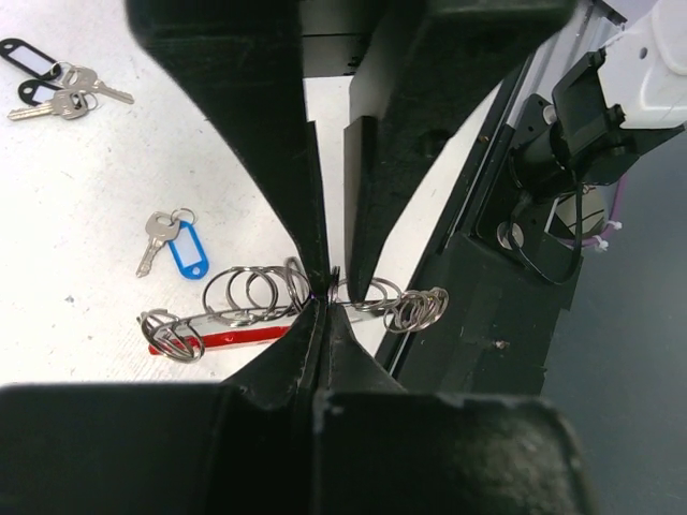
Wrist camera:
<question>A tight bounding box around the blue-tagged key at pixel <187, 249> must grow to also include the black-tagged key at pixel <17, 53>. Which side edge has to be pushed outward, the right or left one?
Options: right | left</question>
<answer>left</answer>
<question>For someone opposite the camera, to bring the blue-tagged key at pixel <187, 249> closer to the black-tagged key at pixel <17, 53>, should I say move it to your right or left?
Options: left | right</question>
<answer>right</answer>
